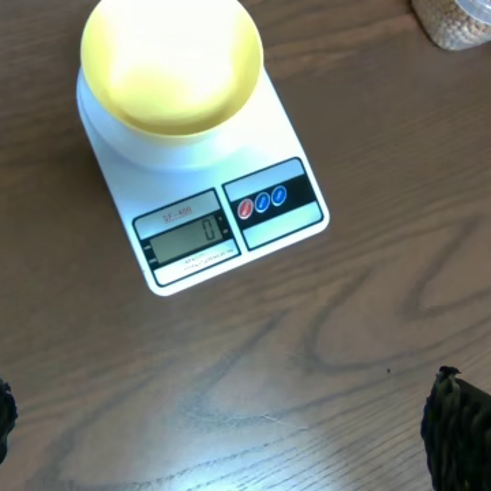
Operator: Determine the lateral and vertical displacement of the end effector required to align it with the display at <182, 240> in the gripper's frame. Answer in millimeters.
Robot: In the gripper's frame, pointing the fingers straight at the display at <182, 240> calls for a shift of 30 mm left and 70 mm down.
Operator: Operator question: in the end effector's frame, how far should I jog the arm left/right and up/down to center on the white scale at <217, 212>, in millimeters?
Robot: The sideways and vertical offset from the gripper's axis to the white scale at <217, 212> is 4 mm left and 53 mm down.
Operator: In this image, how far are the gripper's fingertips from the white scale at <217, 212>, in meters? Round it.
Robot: The gap is 0.25 m.
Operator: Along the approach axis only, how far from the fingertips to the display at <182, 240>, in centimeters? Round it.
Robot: It's 23 cm.
